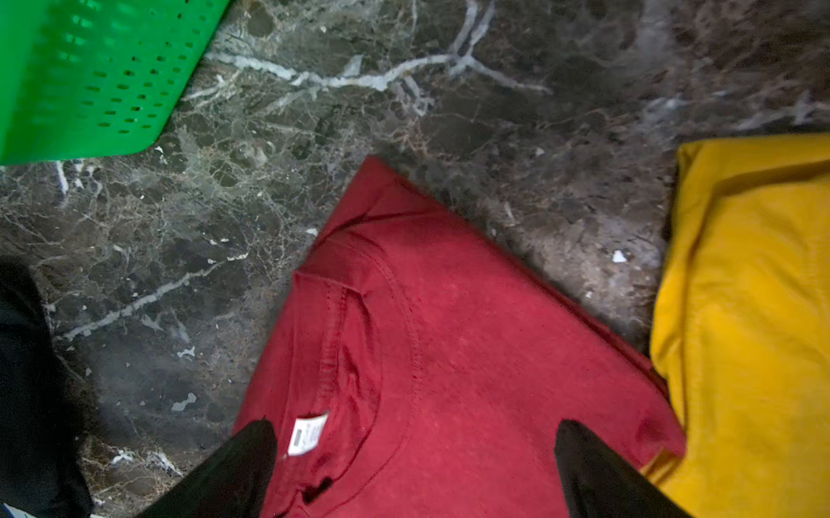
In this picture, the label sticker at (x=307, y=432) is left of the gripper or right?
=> left
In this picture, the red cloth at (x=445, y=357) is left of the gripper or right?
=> right
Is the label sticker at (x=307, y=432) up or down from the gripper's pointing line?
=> down
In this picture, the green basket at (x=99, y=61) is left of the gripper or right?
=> left
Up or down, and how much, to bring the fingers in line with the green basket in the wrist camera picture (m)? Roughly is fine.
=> up: 0.11 m
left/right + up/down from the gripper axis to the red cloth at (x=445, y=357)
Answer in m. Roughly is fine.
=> right: 0.02 m, then down: 0.03 m
